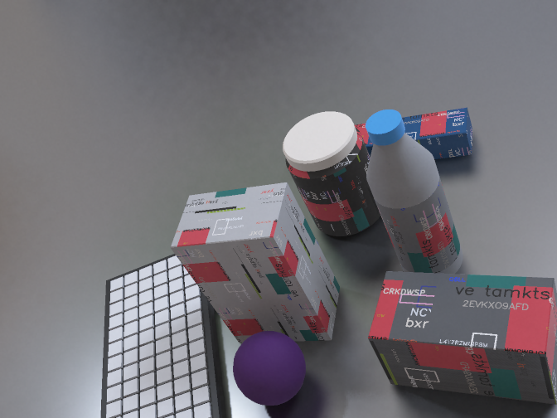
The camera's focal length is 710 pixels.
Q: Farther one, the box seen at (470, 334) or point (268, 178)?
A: The farther one is point (268, 178).
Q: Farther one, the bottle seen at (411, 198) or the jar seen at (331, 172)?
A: The farther one is the jar.
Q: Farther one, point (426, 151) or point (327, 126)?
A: The farther one is point (327, 126).
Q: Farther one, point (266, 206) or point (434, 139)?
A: The farther one is point (434, 139).
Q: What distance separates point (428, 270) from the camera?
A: Looks like 675 mm.
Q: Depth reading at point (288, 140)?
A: The depth is 730 mm.
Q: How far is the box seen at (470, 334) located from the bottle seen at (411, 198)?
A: 125 mm
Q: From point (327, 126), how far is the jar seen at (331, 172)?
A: Looks like 53 mm.
